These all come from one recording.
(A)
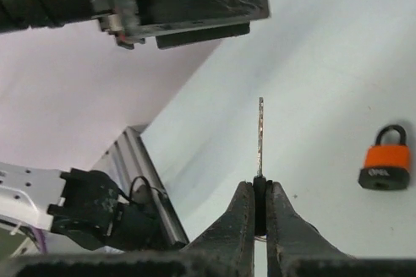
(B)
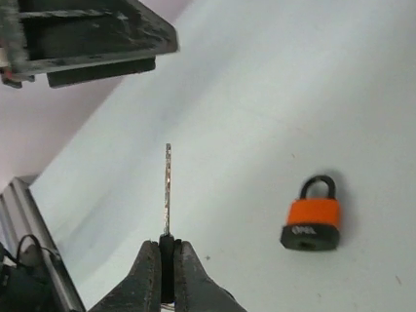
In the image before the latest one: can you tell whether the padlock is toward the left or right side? right
